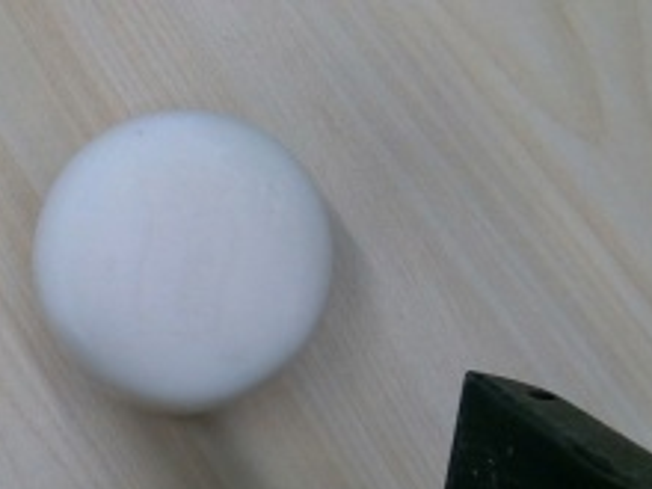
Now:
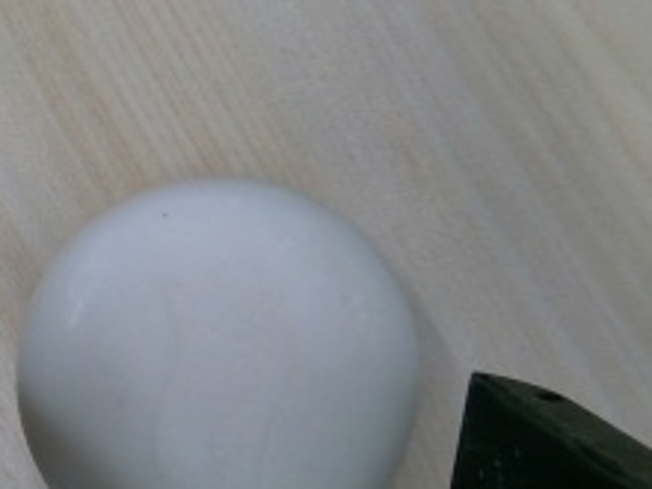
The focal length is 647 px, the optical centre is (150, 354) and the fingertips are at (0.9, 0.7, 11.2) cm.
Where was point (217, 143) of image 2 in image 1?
[179, 106]
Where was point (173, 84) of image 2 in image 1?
[144, 65]
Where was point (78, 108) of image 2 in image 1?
[73, 85]
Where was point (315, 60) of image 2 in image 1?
[250, 44]
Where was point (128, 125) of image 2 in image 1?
[110, 95]
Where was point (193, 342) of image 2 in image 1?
[162, 223]
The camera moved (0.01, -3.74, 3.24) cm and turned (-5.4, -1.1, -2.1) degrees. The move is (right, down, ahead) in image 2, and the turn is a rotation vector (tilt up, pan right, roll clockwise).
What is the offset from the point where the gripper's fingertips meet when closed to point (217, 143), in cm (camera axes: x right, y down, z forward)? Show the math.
In image 1: (179, 106)
Lens distortion: small
Corrected for the turn = (179, 106) rotated by (5.4, 1.1, 2.1) degrees = (204, 34)
Disparity in y = 34 - 143 = -109 px
Pixels from centre = 34 - 354 = -320 px
Depth = (focal length * move down - pixels from centre * move ahead) / disparity = (647 * (-3.74) - (-320) * 3.24) / (-109) = (-2419.78 - (-1036.8)) / (-109) = -1382.98 / (-109) = 12.7 cm
Right of the camera = (x - centre x) * depth / focal length = (217 - 150) * 12.7 / 647 = 1.3 cm
Down from the camera = (y - centre y) * depth / focal length = (143 - 354) * 12.7 / 647 = -4.1 cm
From the fingertips = (right, down, depth) - fingertips = (1.3, -4.1, 12.7) - (0.9, 0.7, 11.2) = (0.4, -4.8, 1.5) cm
Would closing now pinch that exact spot? no
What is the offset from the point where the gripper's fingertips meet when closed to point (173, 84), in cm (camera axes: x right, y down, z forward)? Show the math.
In image 1: (144, 65)
Lens distortion: small
Corrected for the turn = (144, 65) rotated by (5.4, 1.1, 2.1) degrees = (169, -11)
Disparity in y = -11 - 84 = -95 px
Pixels from centre = -11 - 354 = -365 px
Depth = (focal length * move down - pixels from centre * move ahead) / disparity = (647 * (-3.74) - (-365) * 3.24) / (-95) = (-2419.78 - (-1182.6)) / (-95) = -1237.18 / (-95) = 13.0 cm
Right of the camera = (x - centre x) * depth / focal length = (173 - 150) * 13.0 / 647 = 0.5 cm
Down from the camera = (y - centre y) * depth / focal length = (84 - 354) * 13.0 / 647 = -5.4 cm
From the fingertips = (right, down, depth) - fingertips = (0.5, -5.4, 13.0) - (0.9, 0.7, 11.2) = (-0.4, -6.1, 1.8) cm
Would closing now pinch that exact spot? no
